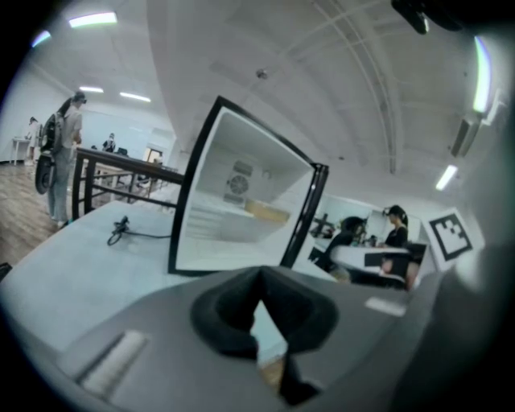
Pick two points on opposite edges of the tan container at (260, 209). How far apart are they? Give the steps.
Actual size ≈ 16.3 cm
Edge pixels: (245, 206), (288, 218)
Apparent size = √((288 − 245)² + (218 − 206)²) = 45 px
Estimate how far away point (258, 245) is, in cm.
55.5
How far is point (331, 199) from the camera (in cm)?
481.5
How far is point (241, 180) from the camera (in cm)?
49.5
